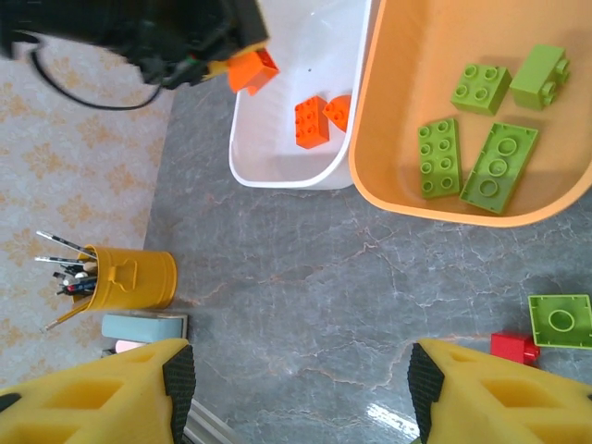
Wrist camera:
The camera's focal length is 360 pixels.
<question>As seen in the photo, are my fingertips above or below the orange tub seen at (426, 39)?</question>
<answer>Below</answer>
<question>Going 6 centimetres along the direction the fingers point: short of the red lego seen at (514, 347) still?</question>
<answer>Yes</answer>
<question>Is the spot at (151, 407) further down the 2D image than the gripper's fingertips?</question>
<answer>Yes</answer>
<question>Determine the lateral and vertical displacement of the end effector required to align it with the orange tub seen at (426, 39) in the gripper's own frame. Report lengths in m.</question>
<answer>Right 0.115 metres, up 0.077 metres</answer>
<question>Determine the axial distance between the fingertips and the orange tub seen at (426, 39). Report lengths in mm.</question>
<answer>~297 millimetres</answer>
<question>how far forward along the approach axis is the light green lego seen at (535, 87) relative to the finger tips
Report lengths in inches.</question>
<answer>~7.3 inches</answer>
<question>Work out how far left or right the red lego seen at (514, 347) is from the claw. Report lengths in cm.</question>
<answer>Right 13.6 centimetres</answer>
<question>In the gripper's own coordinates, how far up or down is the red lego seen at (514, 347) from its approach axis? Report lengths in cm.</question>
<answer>Down 10.0 centimetres</answer>
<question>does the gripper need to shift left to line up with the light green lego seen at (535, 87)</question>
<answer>No</answer>
